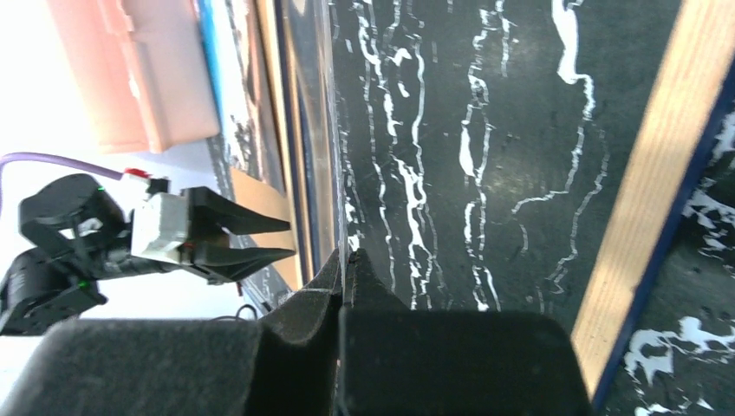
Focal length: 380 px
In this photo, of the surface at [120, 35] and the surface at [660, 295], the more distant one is the surface at [120, 35].
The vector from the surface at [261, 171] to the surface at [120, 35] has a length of 291 millimeters.
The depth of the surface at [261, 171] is 533 millimeters.
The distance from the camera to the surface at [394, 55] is 240 millimeters.
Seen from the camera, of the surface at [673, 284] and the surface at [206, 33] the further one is the surface at [206, 33].
